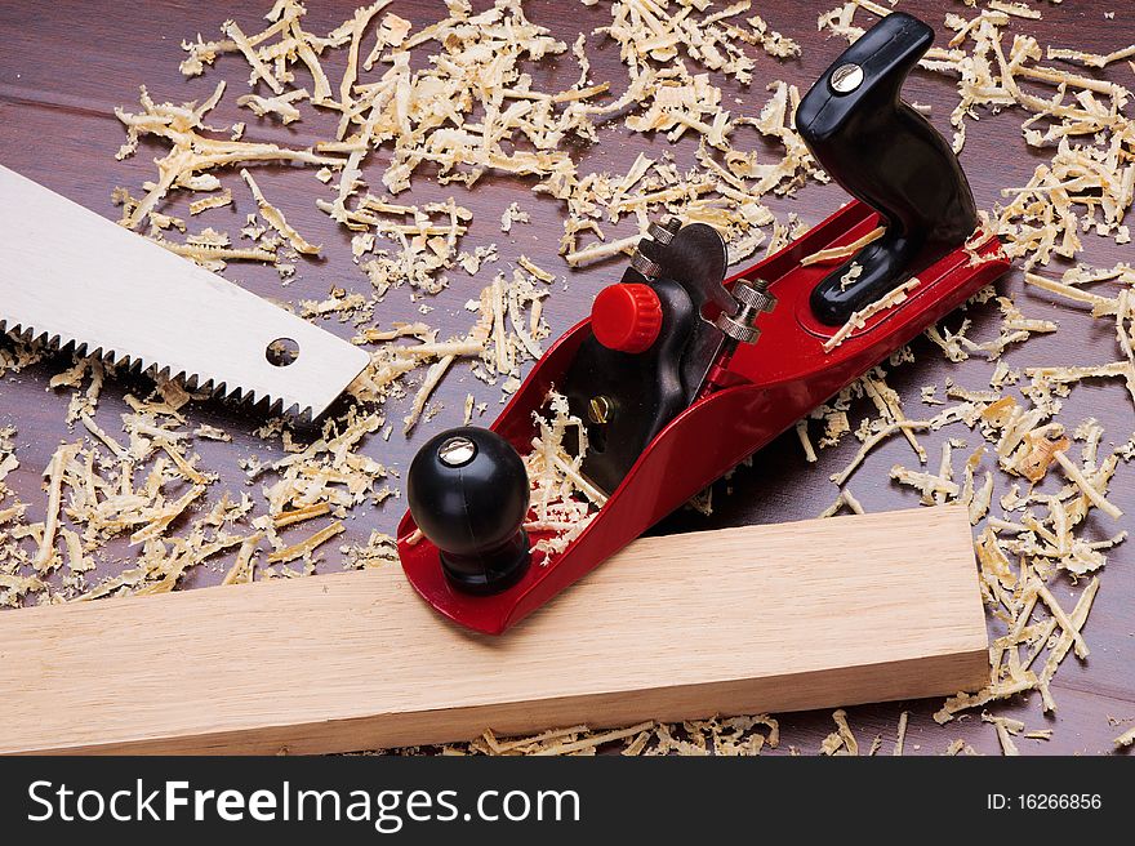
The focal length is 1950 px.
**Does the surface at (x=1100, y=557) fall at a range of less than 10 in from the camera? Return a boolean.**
false

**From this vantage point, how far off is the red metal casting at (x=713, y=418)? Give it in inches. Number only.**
24.6

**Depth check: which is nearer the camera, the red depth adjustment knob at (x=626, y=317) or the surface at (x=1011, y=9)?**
red depth adjustment knob at (x=626, y=317)

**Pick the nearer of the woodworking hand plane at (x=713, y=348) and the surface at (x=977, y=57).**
woodworking hand plane at (x=713, y=348)

